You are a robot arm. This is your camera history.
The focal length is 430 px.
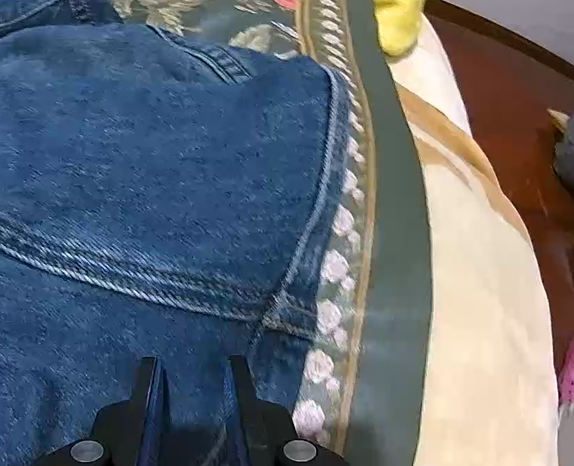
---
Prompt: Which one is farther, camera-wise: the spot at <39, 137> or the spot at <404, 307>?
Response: spot at <404, 307>

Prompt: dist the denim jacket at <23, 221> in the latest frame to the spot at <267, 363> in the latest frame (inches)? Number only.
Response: 3.4

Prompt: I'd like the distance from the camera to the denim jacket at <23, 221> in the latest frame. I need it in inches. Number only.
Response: 4.5

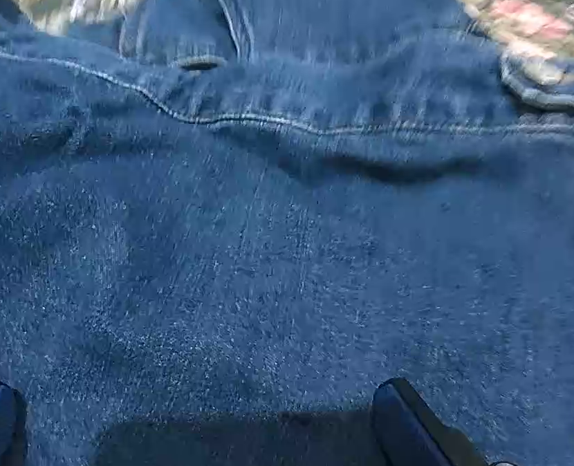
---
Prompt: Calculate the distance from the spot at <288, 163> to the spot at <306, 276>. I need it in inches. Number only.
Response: 1.6

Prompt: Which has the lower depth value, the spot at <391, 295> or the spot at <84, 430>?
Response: spot at <84, 430>

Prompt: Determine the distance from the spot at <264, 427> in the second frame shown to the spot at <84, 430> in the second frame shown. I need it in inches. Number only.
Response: 1.9

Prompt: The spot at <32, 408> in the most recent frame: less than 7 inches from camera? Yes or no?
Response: Yes.

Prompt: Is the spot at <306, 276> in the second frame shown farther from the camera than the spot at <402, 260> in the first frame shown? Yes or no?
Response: No.

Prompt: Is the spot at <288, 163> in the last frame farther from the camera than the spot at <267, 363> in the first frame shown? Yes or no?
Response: Yes.

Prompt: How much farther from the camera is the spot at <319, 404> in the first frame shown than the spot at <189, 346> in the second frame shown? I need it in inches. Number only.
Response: 1.0

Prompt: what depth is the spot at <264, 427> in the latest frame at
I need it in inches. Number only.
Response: 4.2

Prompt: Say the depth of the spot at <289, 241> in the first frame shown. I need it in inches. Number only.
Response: 5.0

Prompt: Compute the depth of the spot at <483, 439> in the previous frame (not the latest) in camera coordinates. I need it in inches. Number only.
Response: 5.7

